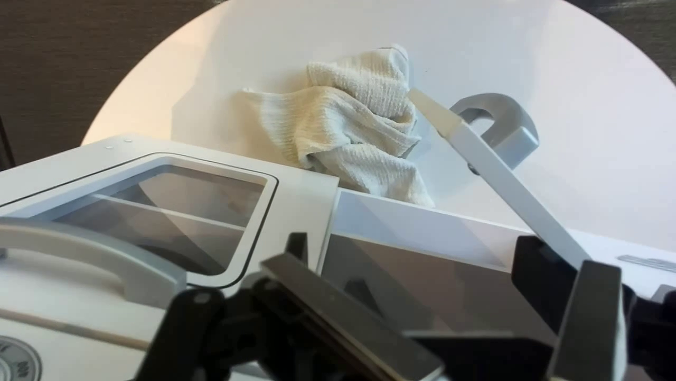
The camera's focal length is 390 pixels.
From the viewpoint of this photo, pixel (204, 342) is 0.09 meters away.
The distance between the lens and pixel (48, 170) is 0.31 meters.
The range from the camera to pixel (275, 55) is 0.46 meters.
The distance from pixel (204, 342) to pixel (251, 200) is 0.32 meters.
Between pixel (62, 124) and pixel (251, 200), the one that lies farther from the camera is pixel (62, 124).
When pixel (457, 34) and pixel (134, 16) are compared by distance to the camera, the closer is pixel (457, 34).
The direct distance between pixel (275, 55) and pixel (457, 34) works out to 0.21 meters.
Taking depth into account, pixel (62, 124) and pixel (48, 170) are 1.21 meters apart.
